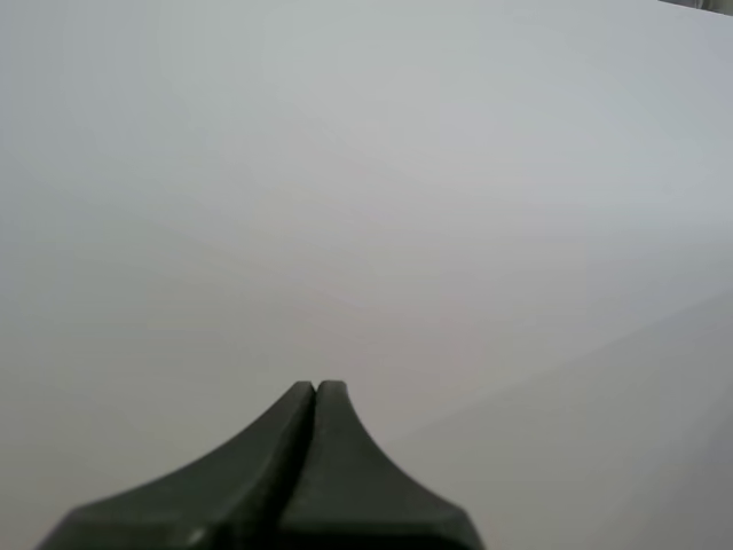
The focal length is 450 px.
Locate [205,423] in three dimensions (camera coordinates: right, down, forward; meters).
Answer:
(-0.159, 0.140, 0.429)

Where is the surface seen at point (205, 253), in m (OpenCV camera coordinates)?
(-0.149, -0.023, 0.402)

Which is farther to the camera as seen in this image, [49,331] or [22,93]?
[49,331]

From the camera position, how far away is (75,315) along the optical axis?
0.411 meters

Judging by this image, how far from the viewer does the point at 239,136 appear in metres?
0.383

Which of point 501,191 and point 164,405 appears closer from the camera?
point 501,191

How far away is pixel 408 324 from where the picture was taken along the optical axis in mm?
417

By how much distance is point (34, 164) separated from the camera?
1.268 feet

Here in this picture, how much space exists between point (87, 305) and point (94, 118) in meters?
0.168

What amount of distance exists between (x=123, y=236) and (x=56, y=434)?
0.211m

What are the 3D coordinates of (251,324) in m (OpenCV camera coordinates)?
(-0.110, 0.042, 0.415)

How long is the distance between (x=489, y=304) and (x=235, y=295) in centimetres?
23.5

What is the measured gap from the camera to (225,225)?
1.304 feet

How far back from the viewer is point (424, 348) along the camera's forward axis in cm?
42.1

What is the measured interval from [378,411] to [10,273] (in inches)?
14.36

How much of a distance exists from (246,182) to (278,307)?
11.6cm

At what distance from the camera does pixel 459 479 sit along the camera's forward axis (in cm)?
44.2

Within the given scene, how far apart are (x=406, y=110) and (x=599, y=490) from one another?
0.413m

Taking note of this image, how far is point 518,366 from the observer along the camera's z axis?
42.1 cm

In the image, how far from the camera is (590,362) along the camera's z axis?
419 millimetres

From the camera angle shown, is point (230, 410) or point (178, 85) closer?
point (178, 85)
